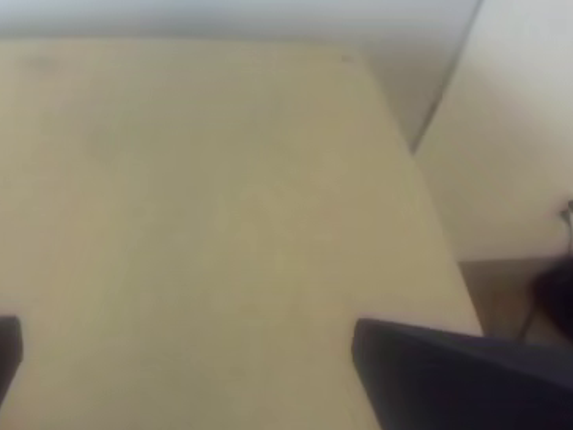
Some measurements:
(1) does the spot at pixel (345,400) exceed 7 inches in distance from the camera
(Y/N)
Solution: Y
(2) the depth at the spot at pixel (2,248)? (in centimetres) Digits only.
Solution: 30.9
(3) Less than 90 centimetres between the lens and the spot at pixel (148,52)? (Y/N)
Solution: Y
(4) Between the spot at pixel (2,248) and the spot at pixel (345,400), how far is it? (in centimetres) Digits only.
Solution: 23.2
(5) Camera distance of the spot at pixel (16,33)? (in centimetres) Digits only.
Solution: 62.0
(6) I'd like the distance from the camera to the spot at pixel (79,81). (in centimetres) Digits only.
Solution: 42.2
